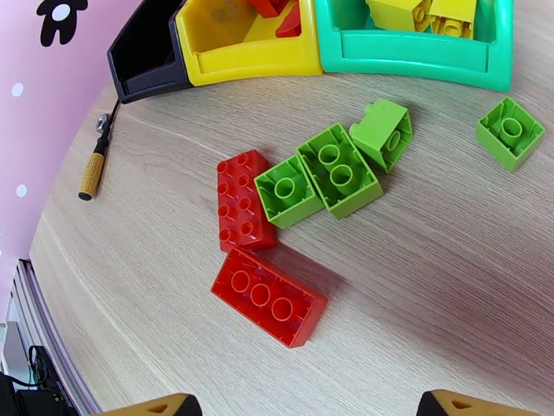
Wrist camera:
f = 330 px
Does moving the gripper forward 2 inches result in the fingertips passing the green brick at (509, 133)?
A. Yes
B. No
Answer:
B.
Relative to the photo, should the green brick at (509, 133) be pushed down or up so it arrives at the yellow lego at (452, 17)?
A. up
B. down
Answer:
A.
Left or right: which way does the yellow bin at (234, 47) travel to reach the green brick at (509, 133) in this shot?
A. left
B. right
Answer:
B.
Please state how far the yellow lego at (452, 17) has to travel left/right, up/down and forward/back, in directions relative to the camera, to get to the yellow bin at (234, 47).
A. right 6 inches, then down 0 inches, then forward 2 inches
B. left 6 inches, then down 0 inches, then forward 2 inches
Answer:
B.
